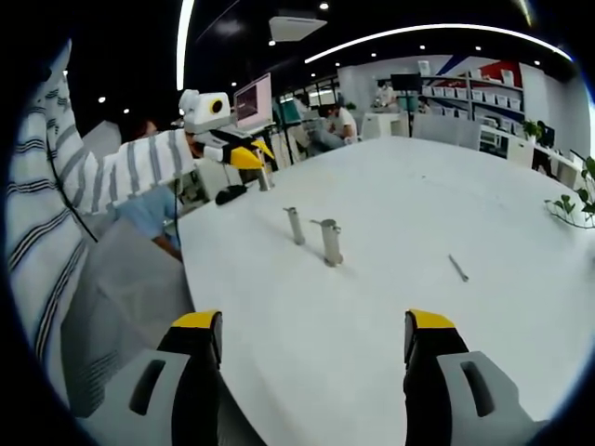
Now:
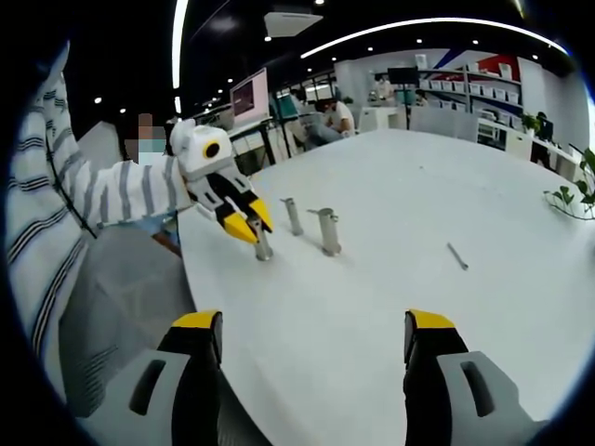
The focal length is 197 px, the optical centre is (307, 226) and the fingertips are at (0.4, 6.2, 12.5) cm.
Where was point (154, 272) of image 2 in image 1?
[155, 276]
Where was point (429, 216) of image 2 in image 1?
[430, 227]
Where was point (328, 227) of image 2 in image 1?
[331, 238]
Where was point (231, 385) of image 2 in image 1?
[230, 390]
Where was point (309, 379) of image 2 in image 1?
[308, 384]
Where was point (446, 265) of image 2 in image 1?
[447, 275]
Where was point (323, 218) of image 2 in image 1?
[326, 229]
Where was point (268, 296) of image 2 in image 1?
[269, 304]
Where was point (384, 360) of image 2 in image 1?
[383, 364]
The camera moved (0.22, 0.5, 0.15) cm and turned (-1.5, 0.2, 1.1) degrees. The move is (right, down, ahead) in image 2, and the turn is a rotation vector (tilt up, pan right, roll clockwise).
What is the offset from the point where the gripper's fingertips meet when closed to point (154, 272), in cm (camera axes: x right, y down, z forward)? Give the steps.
Match in image 1: (155, 276)
Lens distortion: too large to triangulate
Depth by eye ≈ 23.6 cm
Right of the camera ≈ -24.1 cm
Down from the camera ≈ 7.3 cm
From the fingertips = (right, down, depth) - fingertips = (-24.1, 7.3, 23.6) - (0.4, 6.2, 12.5) = (-24.5, 1.1, 11.1) cm
Between the fingers? no
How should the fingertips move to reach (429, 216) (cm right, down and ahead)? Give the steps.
Match in image 1: (430, 227)
Lens distortion: too large to triangulate
Depth by eye ≈ 28.8 cm
Right of the camera ≈ 20.5 cm
Down from the camera ≈ -1.6 cm
From the fingertips = (right, down, depth) - fingertips = (20.5, -1.6, 28.8) - (0.4, 6.2, 12.5) = (20.1, -7.8, 16.3) cm
Between the fingers? no
